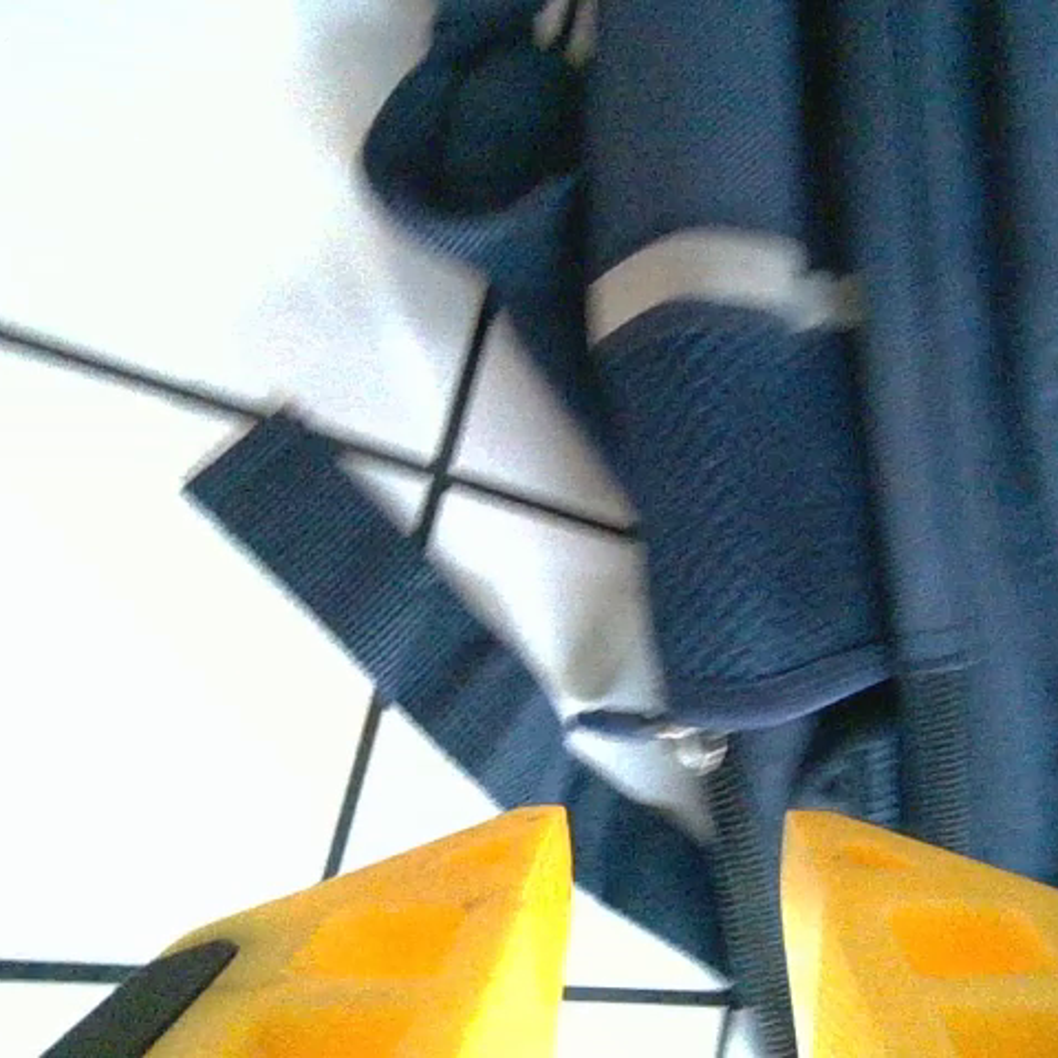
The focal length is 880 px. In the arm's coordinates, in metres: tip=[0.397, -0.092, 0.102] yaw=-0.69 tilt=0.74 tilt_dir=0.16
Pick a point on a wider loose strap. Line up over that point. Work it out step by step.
Wider loose strap: pixel (380, 594)
Spot straight below the gripper: (450, 742)
Gap right in the picture ≈ -0.012 m
Gap up in the picture ≈ 0.028 m
Picture right, in the arm's axes = (cos(yaw), sin(yaw)) = (cos(-0.69), sin(-0.69)) = (0.771, -0.637)
Picture up, in the arm's axes = (-sin(yaw), cos(yaw)) = (0.637, 0.771)
Move = gap right × picture right + gap up × picture up = -0.012 × (0.771, -0.637) + 0.028 × (0.637, 0.771) = (0.009, 0.029) m
Goal = tip + move = (0.397, -0.092) + (0.009, 0.029) = (0.406, -0.063) m
Distance to move = √(0.009² + 0.029²) = 0.030 m
Lined up before moving (within 0.02 m)? 0.030 ≥ 0.02, so no
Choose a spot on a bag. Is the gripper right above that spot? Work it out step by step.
Bag: pixel (929, 444)
Spot straight below the gripper: (450, 742)
Gap right in the picture ≈ 0.071 m
Gap up in the picture ≈ 0.054 m
Picture right, in the arm's axes = (cos(yaw), sin(yaw)) = (cos(-0.69), sin(-0.69)) = (0.771, -0.637)
Picture up, in the arm's axes = (-sin(yaw), cos(yaw)) = (0.637, 0.771)
Move = gap right × picture right + gap up × picture up = 0.071 × (0.771, -0.637) + 0.054 × (0.637, 0.771) = (0.089, -0.004) m
Goal = tip + move = (0.397, -0.092) + (0.089, -0.004) = (0.486, -0.096) m
Distance to move = √(0.089² + (-0.004)²) = 0.089 m
Lined up (within 0.02 m)? 0.089 ≥ 0.02, so no
